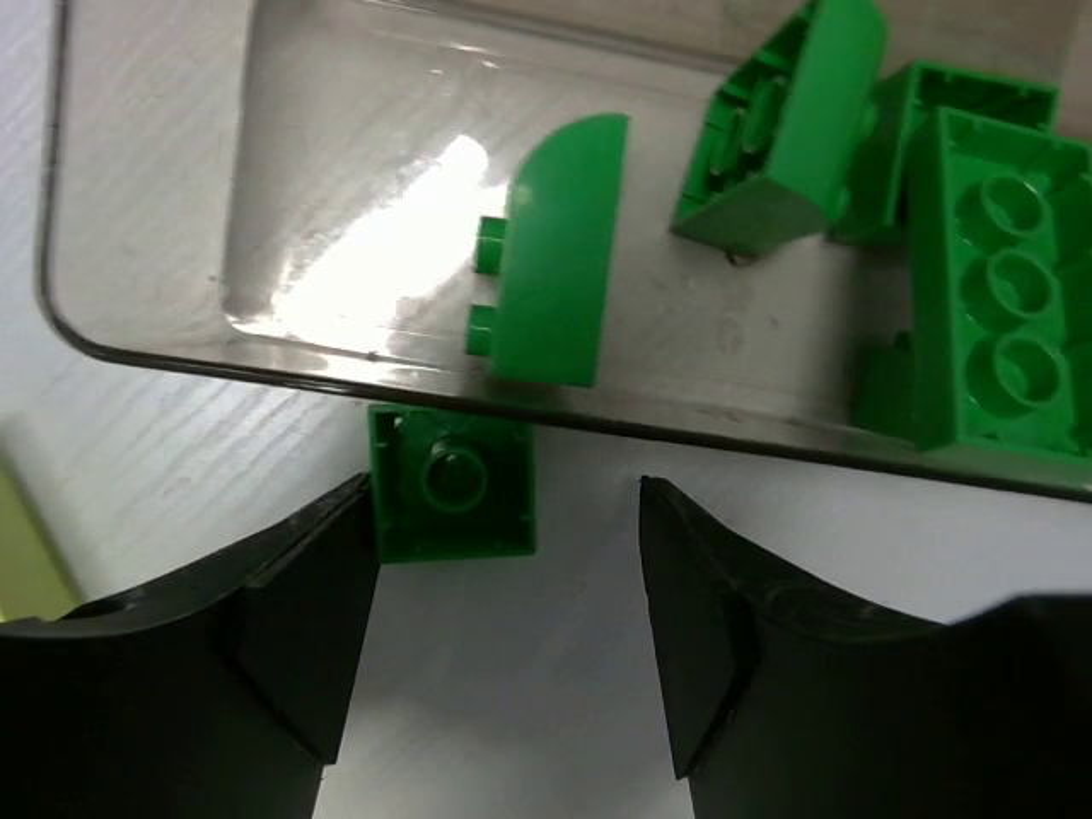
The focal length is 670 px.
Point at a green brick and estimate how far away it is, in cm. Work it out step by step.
Position in the image: (453, 473)
Opposite edges: (372, 485), (532, 477)
Span in pixels = sqrt((532 - 372)**2 + (485 - 477)**2) = 160 px
Physical span ~ 3.1 cm
Depth = focal length * physical span / span in pixels = 670 * 3.1 / 160 = 13.0 cm
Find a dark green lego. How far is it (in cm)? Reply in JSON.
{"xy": [927, 86], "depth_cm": 12.9}
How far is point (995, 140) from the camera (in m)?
0.122
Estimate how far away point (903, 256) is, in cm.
15.8
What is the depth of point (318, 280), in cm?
14.5
